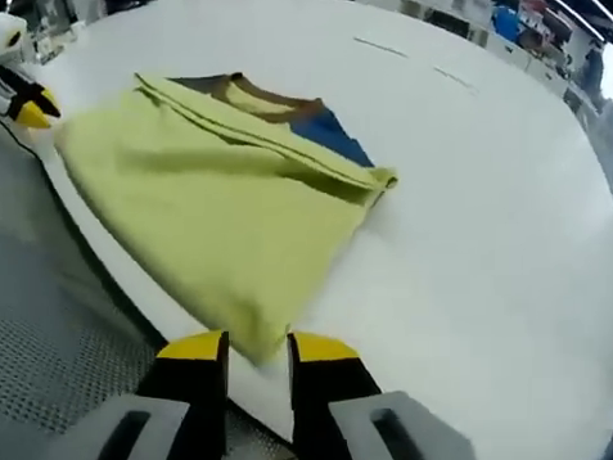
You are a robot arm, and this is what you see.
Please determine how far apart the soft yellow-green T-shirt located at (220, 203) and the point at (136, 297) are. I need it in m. roughly 0.09 m
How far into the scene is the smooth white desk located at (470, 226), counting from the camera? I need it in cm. I'd say 21 cm.
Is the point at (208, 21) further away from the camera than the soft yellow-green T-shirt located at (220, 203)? Yes
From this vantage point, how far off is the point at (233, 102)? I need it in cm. The camera is 27 cm from the point at (233, 102).
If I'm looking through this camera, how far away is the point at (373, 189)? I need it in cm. Estimated at 19 cm.
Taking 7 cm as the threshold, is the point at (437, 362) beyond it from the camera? Yes
